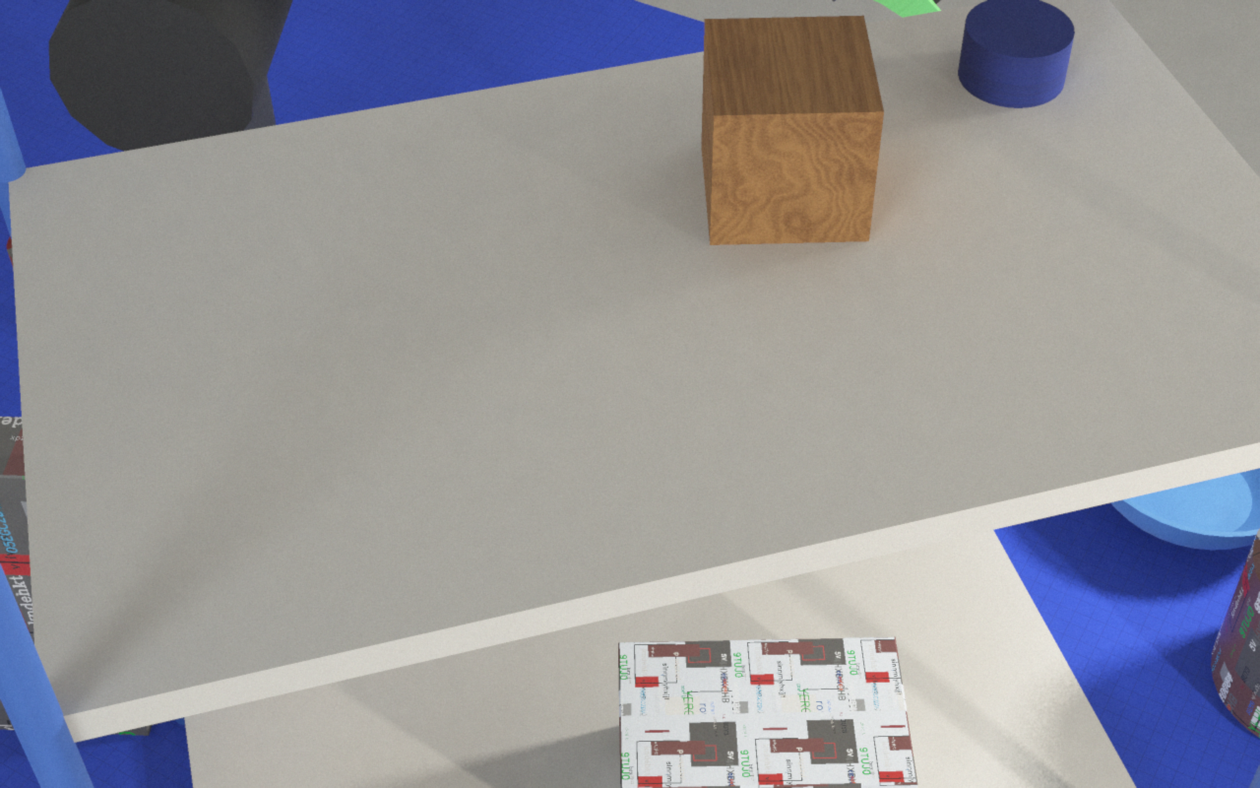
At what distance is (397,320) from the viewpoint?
559mm

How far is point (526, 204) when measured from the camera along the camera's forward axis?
0.599 meters

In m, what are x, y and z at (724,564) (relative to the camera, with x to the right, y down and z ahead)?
(0.026, 0.047, 0.489)

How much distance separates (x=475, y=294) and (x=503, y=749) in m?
0.321

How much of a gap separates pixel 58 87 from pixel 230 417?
0.435 metres

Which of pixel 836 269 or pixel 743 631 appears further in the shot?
pixel 743 631

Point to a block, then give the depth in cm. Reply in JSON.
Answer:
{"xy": [789, 129], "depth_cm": 55.0}

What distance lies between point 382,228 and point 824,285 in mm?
148

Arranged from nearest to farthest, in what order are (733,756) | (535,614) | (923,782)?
(535,614), (733,756), (923,782)

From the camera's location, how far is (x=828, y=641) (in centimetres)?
78.1

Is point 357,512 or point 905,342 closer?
point 357,512

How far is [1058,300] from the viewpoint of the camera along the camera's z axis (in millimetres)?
563

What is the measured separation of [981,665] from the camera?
852mm

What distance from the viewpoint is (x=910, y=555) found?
89.9cm

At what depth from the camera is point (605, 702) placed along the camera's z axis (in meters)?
0.838

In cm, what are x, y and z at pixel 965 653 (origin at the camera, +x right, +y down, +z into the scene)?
(16.3, 12.6, 85.6)

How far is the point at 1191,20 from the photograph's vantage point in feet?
7.997

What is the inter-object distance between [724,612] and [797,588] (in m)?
0.040
